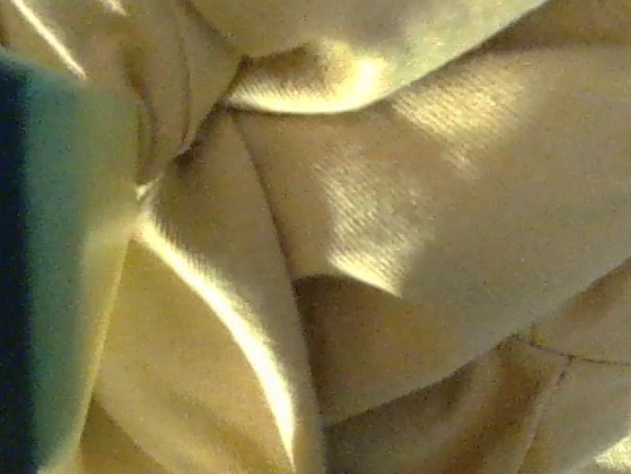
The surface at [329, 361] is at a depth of 93 mm.
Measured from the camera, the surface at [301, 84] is 81 mm away.
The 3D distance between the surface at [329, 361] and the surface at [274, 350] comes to 11 mm.
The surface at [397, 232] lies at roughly 82 mm from the camera.
